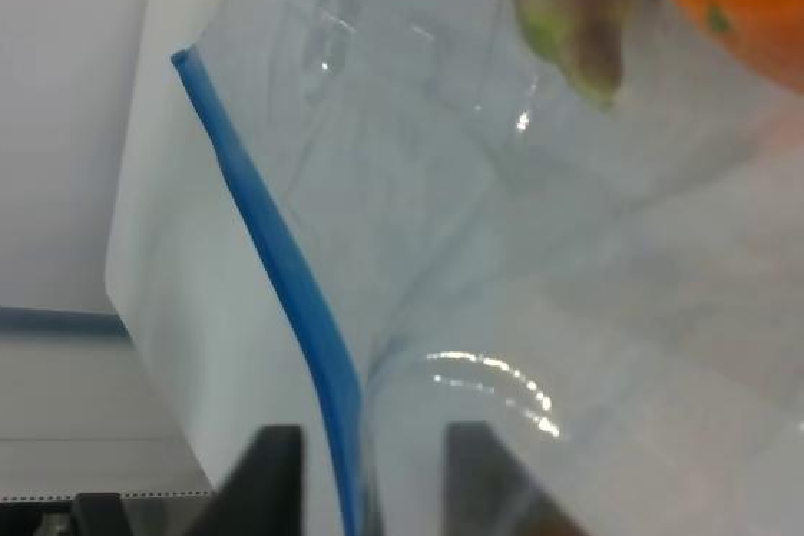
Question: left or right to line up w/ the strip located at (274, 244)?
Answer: left

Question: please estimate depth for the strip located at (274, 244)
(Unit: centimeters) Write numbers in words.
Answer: forty-five centimetres

